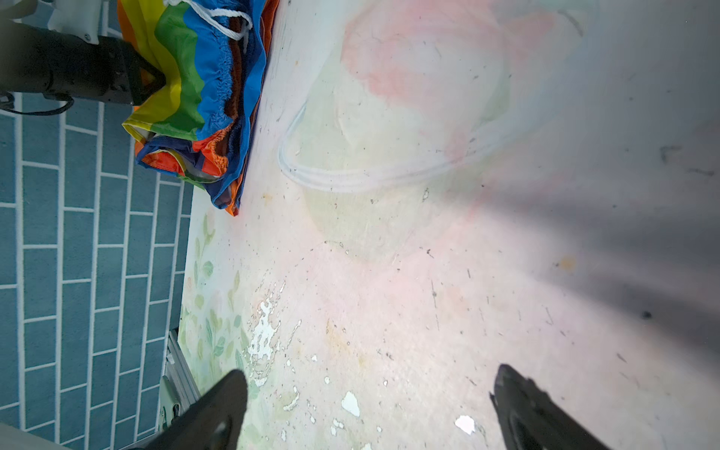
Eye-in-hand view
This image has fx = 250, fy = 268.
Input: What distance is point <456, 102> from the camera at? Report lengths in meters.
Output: 0.162m
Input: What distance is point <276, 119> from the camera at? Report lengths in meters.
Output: 0.306m
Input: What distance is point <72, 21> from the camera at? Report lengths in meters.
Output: 0.250m
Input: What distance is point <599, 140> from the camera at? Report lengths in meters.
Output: 0.118m
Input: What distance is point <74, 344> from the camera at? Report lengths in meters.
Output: 0.478m
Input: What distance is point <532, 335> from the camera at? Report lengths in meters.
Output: 0.134m
